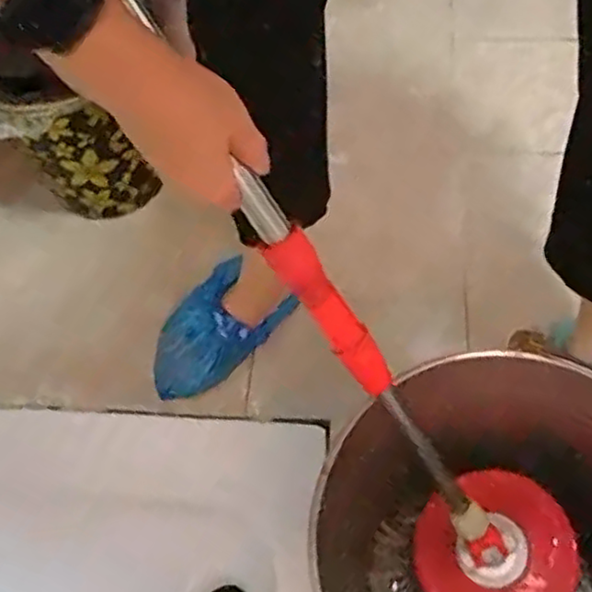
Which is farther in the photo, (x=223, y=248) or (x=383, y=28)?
(x=383, y=28)

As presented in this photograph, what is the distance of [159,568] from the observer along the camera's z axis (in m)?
0.925

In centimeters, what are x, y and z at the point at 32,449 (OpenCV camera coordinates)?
(-35.7, 21.0, 93.9)

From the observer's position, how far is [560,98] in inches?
44.79

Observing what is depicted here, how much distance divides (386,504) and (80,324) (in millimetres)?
532

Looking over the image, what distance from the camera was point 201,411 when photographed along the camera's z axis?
0.912m

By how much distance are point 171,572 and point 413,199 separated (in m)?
0.671

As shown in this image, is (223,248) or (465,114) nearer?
(223,248)

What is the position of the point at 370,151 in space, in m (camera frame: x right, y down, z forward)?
(0.129, -0.244, 1.135)

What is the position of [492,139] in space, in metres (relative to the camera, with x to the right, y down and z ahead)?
(0.339, -0.269, 1.141)

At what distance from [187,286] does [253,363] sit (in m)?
0.172

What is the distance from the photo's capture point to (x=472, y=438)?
704mm

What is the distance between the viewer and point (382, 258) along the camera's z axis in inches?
42.00

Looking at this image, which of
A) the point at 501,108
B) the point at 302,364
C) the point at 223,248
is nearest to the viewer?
the point at 302,364

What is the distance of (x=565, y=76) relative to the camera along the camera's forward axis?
1.153 metres

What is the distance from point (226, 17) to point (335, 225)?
566mm

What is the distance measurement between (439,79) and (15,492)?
37.50 inches

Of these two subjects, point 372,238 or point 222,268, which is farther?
point 372,238

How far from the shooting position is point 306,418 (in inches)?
35.27

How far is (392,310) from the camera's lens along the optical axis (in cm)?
102.5

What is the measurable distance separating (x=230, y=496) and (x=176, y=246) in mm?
378

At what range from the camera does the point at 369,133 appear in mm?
1149

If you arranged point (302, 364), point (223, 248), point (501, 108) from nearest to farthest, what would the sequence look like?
point (302, 364)
point (223, 248)
point (501, 108)
